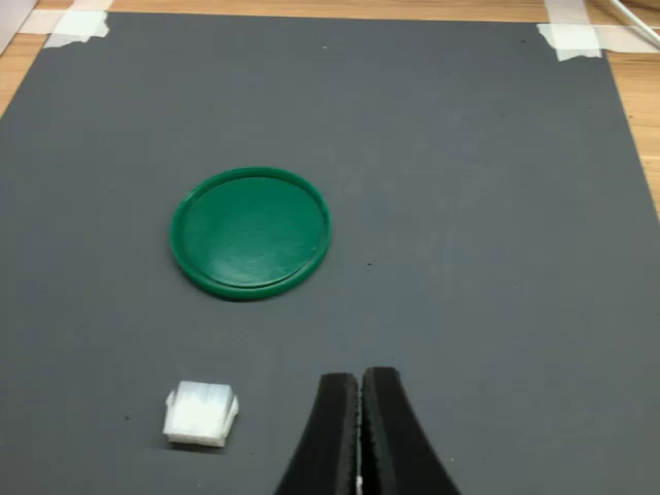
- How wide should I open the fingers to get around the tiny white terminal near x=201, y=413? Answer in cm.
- Approximately 2.9 centimetres.
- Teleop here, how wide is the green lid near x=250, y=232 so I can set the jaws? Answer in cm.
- I'd say 8.5 centimetres.
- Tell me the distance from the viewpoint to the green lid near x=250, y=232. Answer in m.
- Its depth is about 0.337 metres.
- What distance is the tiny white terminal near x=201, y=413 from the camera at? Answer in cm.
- The tiny white terminal near x=201, y=413 sits about 26.6 centimetres away.
